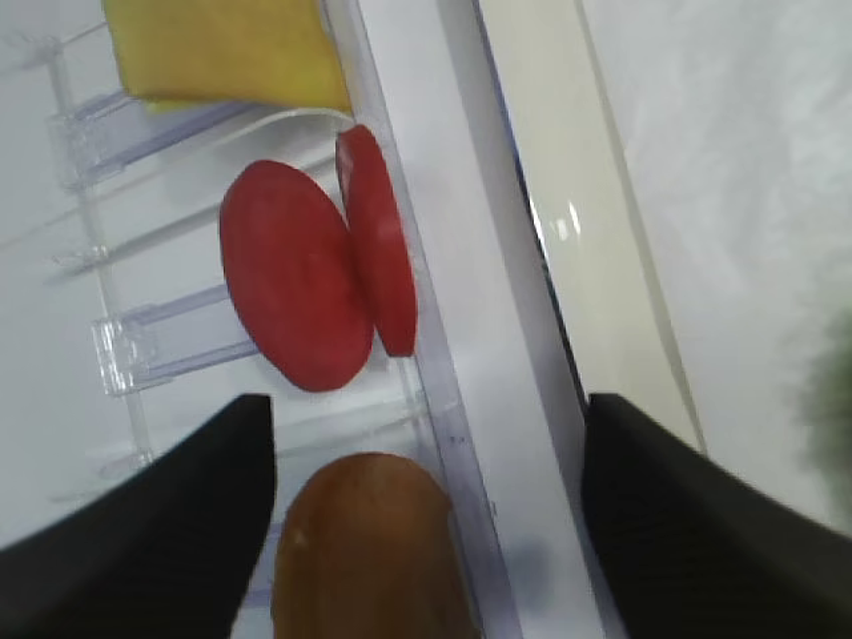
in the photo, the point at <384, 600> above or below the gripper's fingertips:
below
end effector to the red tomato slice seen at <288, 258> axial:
11.1 cm
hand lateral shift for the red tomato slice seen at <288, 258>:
left by 4.8 cm
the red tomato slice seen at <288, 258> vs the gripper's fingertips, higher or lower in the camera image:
higher
